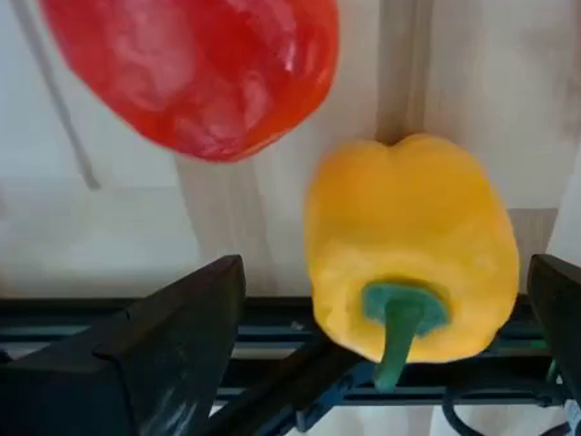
the red pepper at pixel (199, 42) horizontal side vs hand ... Left.
the yellow pepper at pixel (411, 237) fingertip range ... 0.5 inches.
wrist cam up-down from the gripper axis to the red pepper at pixel (199, 42) ... Up: 2.2 inches.
the red pepper at pixel (199, 42) forward offset from the fingertips along the approach axis ... 0.6 inches.
